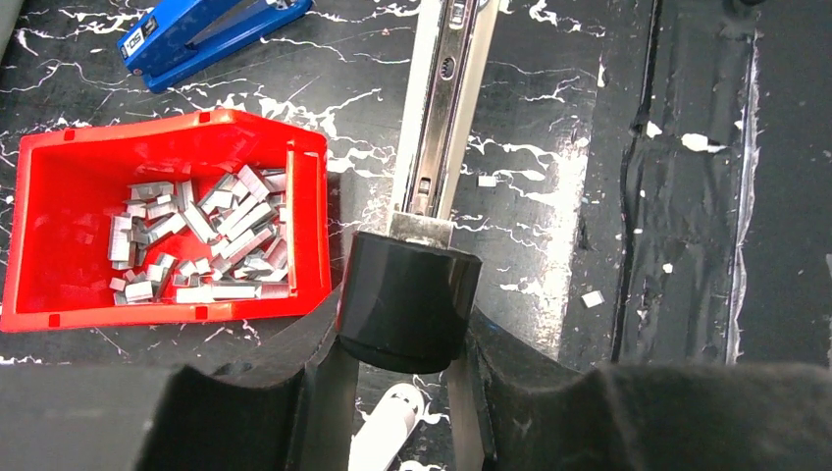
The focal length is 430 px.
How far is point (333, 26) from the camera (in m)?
0.337
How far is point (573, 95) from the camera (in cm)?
30.4
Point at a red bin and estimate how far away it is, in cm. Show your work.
Location: (78, 164)
Opposite edges: (157, 121), (167, 322)
Span in pixels = sqrt((167 - 157)^2 + (322 - 121)^2) = 201 px
Physical span: about 11.8 cm
Depth = focal length * physical span / span in pixels = 430 * 11.8 / 201 = 25.2 cm
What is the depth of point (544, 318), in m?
0.281
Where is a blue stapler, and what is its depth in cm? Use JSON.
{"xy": [191, 31], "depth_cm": 31.4}
